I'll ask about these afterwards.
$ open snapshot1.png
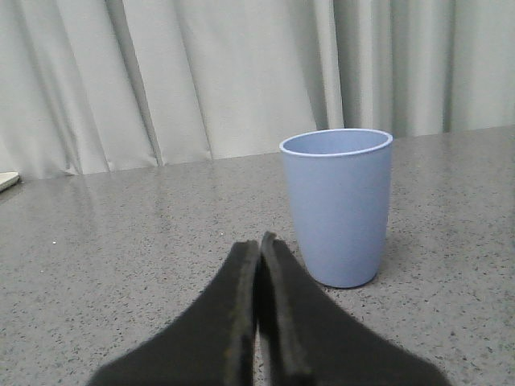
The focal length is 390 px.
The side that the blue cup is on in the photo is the right.
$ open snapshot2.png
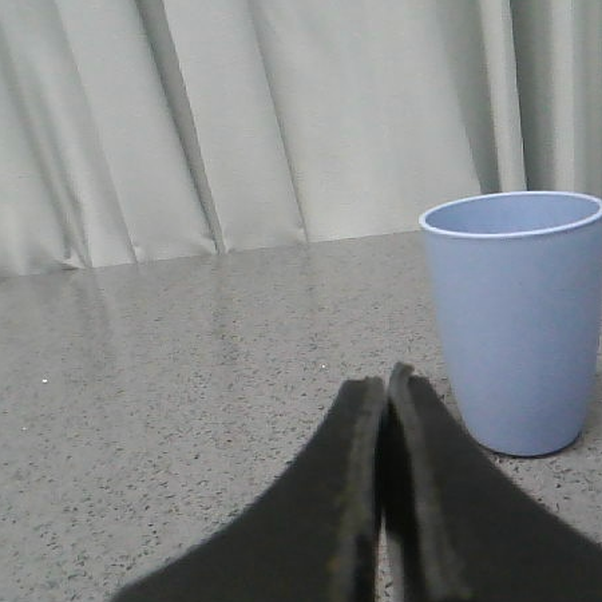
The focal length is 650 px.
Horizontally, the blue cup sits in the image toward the right.
